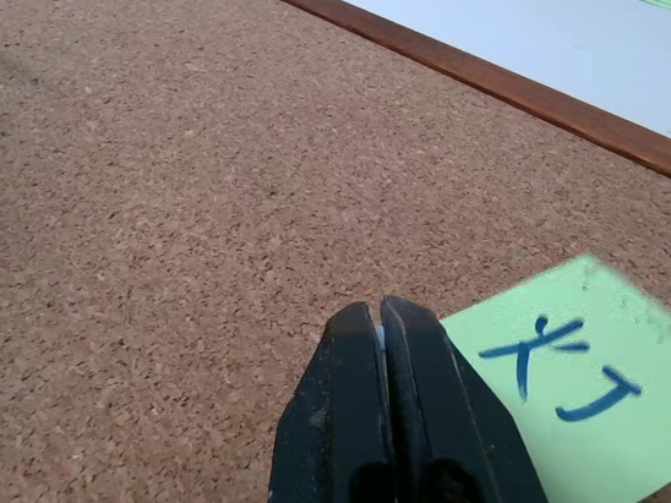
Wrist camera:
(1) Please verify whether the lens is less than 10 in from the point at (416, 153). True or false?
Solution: True.
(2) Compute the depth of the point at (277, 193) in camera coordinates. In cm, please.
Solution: 14.7 cm.
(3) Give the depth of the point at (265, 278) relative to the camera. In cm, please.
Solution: 12.5 cm.
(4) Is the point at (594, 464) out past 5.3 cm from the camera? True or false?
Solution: True.
